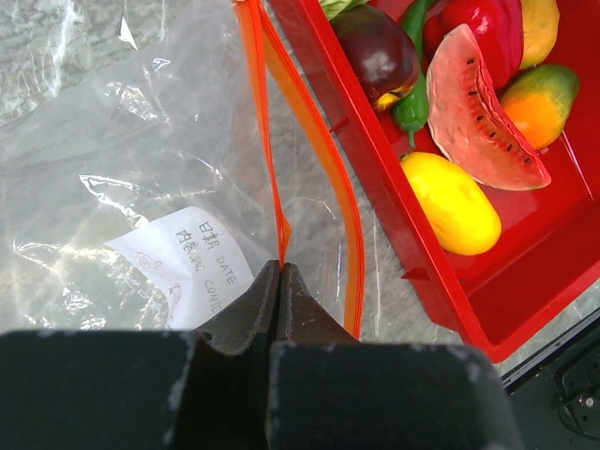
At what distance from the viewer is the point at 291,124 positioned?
32.2cm

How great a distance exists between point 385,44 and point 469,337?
0.225 metres

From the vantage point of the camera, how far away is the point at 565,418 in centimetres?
38.1

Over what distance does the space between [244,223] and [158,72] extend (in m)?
0.139

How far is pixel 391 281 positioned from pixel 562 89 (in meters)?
0.238

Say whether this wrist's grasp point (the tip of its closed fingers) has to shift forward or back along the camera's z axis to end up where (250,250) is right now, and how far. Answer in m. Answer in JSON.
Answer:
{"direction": "forward", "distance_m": 0.155}

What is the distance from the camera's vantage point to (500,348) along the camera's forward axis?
0.903 ft

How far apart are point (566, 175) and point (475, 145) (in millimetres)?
168

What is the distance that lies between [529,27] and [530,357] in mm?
326

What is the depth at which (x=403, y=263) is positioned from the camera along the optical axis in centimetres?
33.6

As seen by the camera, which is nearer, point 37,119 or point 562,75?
point 37,119

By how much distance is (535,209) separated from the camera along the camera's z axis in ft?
1.294

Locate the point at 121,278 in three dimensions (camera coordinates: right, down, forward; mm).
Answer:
(-133, 39, 275)

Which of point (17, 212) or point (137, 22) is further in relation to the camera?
point (137, 22)

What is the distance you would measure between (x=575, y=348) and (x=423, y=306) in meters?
0.198

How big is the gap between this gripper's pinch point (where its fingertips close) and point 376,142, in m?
0.144

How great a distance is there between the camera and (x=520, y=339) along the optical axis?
282 mm

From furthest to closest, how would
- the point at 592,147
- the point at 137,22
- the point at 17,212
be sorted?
the point at 592,147, the point at 137,22, the point at 17,212

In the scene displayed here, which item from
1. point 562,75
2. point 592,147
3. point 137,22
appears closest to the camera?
point 137,22

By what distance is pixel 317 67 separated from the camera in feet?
0.957

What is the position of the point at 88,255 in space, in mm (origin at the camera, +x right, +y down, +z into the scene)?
(-155, 21, 269)

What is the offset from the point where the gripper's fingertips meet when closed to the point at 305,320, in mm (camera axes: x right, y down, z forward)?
(7, 4, -62)

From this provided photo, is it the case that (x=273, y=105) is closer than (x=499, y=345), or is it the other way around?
(x=499, y=345)

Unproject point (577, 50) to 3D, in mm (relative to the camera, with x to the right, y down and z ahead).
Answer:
(280, -178, 364)

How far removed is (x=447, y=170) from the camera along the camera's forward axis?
0.295 metres

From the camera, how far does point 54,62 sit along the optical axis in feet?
0.886

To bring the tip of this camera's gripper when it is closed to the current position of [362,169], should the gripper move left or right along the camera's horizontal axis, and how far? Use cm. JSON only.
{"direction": "right", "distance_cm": 6.0}
